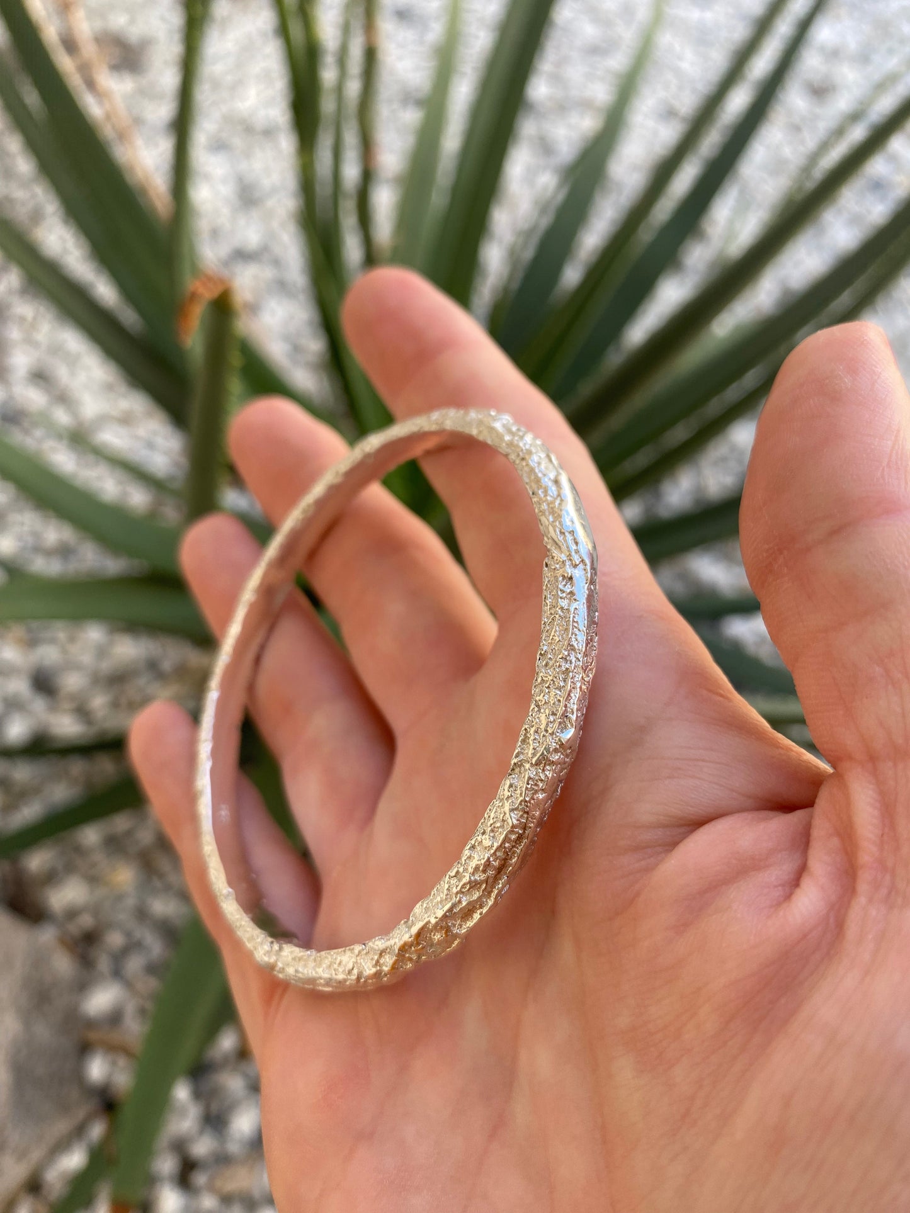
Quick one: depth of the silver bangle?
The depth is 0.145 m.

